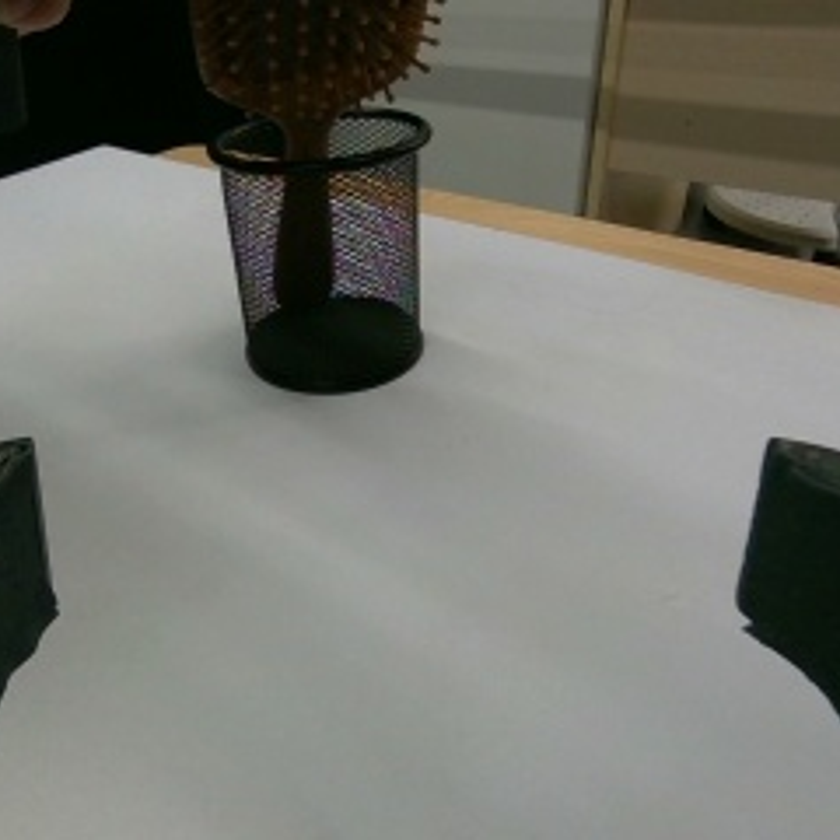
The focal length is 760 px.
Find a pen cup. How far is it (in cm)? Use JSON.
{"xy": [337, 341], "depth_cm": 31.5}
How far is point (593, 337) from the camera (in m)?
0.350
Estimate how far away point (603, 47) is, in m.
1.342
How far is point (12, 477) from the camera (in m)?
0.079
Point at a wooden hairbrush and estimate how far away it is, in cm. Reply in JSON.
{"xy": [295, 57], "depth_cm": 26.1}
